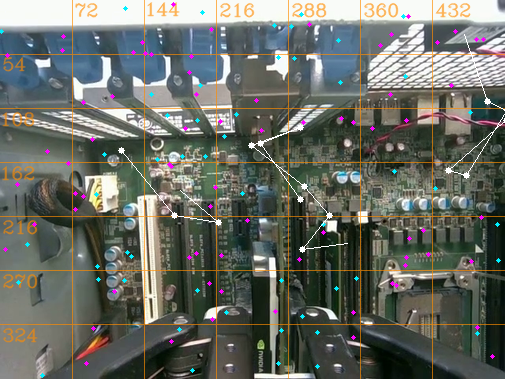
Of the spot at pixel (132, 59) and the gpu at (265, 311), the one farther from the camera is the gpu at (265, 311).
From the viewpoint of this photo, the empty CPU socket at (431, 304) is 22.5 centimeters away.
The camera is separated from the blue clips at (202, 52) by 9.3 centimeters.
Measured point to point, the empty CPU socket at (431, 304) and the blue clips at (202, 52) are 23.2 centimeters apart.
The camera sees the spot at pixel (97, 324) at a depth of 19.6 centimeters.
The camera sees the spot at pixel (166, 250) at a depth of 21.7 centimeters.
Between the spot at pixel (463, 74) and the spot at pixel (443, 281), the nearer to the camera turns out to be the spot at pixel (463, 74).
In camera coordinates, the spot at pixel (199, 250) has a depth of 21.8 centimeters.
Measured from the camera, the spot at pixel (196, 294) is 22.0 centimeters away.
